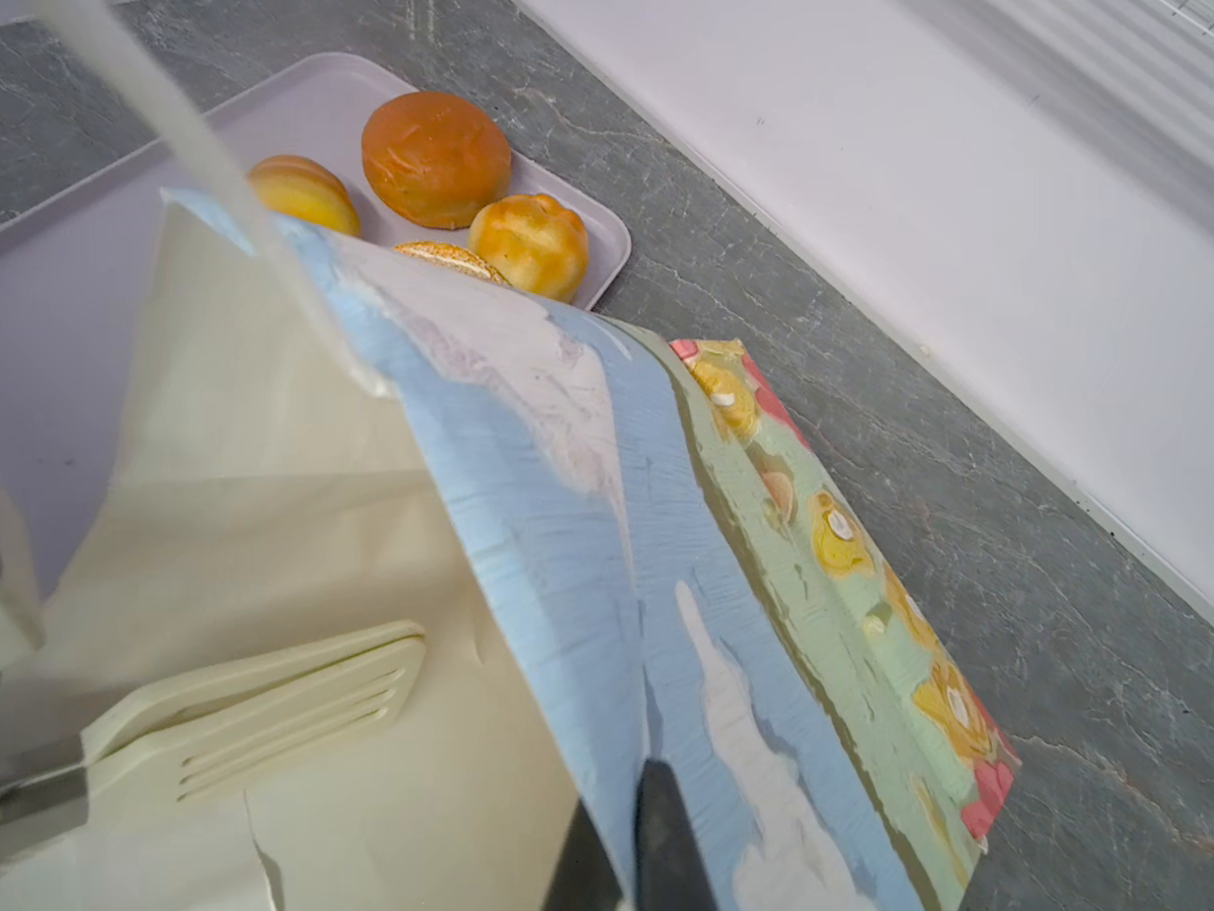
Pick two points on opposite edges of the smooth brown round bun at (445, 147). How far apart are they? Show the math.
True size ≈ 8.6 cm
Endpoints: (382, 200), (485, 114)
Apparent size = √((485 - 382)² + (200 - 114)²) = 134 px
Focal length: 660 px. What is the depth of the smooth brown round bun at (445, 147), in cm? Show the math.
Distance from the camera = focal length × true size / apparent size = 660 × 8.6 / 134 = 42.4 cm
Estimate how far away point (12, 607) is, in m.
0.103
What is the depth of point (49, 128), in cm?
40.4
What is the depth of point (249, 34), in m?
0.495
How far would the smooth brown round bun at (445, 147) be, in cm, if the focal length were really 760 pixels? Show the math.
Distance from the camera = focal length × true size / apparent size = 760 × 8.6 / 134 = 48.8 cm
